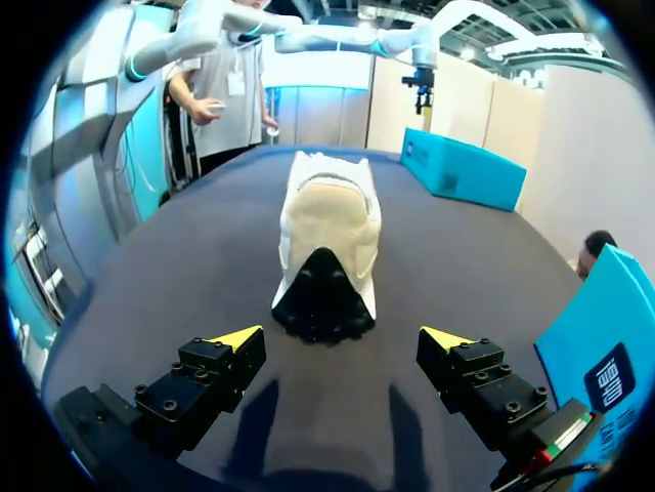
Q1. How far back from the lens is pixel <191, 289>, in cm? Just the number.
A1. 19.5

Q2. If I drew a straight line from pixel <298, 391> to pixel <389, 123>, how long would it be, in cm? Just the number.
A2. 219.5

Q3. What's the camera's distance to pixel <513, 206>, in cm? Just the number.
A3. 48.3

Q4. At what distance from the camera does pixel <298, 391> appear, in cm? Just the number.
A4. 13.2

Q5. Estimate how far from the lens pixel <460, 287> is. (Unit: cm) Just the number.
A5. 23.2

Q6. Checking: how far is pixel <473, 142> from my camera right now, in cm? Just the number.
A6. 198.5

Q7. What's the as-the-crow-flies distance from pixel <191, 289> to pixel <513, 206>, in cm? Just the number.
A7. 75.7

